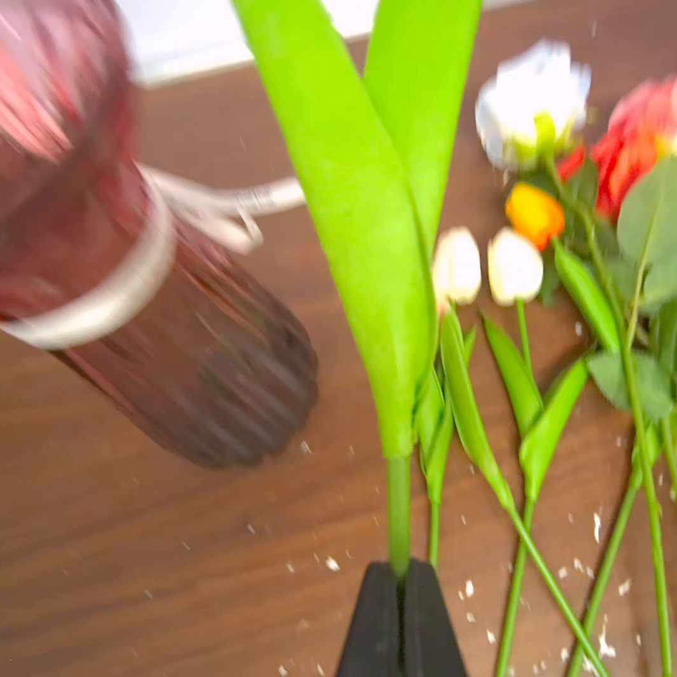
The estimated width of the cream tulip at pixel [516, 262] is 3.8 cm.
The estimated depth of the cream tulip at pixel [516, 262] from the camera is 30.0 cm.
